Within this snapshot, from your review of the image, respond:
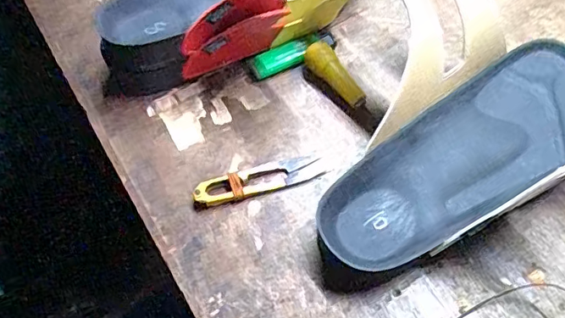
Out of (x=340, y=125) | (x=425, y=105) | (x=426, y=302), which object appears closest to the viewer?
(x=426, y=302)

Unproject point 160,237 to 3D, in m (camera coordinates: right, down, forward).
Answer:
(-0.090, 0.059, 0.370)

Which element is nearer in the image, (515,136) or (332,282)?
(332,282)

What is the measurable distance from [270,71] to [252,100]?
0.033m

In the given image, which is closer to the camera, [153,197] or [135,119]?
[153,197]

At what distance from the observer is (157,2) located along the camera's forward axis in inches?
17.19

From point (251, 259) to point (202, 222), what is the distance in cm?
4.9

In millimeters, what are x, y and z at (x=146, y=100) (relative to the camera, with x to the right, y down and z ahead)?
(-120, -52, 446)

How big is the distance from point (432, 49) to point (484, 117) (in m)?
0.078

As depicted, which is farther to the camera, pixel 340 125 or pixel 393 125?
pixel 340 125

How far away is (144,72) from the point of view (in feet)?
1.417

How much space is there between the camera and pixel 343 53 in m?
0.458

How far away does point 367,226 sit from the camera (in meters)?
0.350

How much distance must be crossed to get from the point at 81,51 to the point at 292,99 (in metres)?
0.207

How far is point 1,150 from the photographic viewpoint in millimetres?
837

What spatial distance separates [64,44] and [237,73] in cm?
16.9

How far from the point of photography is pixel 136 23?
43.6 cm

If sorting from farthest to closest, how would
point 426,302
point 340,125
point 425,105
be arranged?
point 340,125 → point 425,105 → point 426,302

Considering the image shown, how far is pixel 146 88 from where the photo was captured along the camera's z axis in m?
0.446

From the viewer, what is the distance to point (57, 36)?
19.27 inches

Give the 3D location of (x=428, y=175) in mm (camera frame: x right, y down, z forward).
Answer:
(107, 12, 361)

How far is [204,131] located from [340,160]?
11.9 centimetres

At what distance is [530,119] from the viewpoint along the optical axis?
388 millimetres
